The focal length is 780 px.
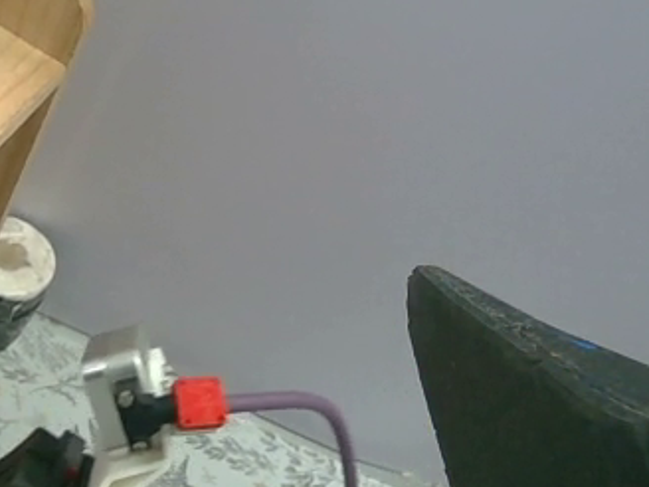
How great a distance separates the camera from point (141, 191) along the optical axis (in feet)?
2.364

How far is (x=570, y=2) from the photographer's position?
0.607 metres

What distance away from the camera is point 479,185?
713 mm

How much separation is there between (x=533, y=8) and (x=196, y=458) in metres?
0.536

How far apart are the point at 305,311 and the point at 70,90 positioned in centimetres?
32.9

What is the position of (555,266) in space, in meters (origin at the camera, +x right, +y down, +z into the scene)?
(0.210, 0.019, 0.770)

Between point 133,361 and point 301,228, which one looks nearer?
point 133,361

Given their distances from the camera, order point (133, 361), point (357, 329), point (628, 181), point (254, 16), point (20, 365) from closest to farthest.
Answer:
point (133, 361) < point (254, 16) < point (628, 181) < point (20, 365) < point (357, 329)

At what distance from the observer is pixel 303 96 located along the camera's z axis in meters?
0.656

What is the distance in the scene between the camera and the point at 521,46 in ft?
2.061

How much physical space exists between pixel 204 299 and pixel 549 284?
33.5 cm

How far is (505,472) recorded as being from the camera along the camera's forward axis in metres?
0.114

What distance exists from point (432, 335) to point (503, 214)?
0.608 m

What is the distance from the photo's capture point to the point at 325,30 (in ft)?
2.027

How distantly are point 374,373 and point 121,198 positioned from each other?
0.337m

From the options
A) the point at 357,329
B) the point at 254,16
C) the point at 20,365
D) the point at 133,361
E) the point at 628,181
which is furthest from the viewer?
the point at 357,329

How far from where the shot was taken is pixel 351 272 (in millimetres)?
780

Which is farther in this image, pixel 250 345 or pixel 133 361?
pixel 250 345

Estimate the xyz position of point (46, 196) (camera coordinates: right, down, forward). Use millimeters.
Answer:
(-271, -45, 727)

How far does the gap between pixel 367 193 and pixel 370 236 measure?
5.1 centimetres

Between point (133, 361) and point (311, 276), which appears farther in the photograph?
point (311, 276)

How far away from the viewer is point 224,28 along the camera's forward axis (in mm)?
616

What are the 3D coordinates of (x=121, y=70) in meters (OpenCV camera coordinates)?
(-0.173, -0.148, 0.641)
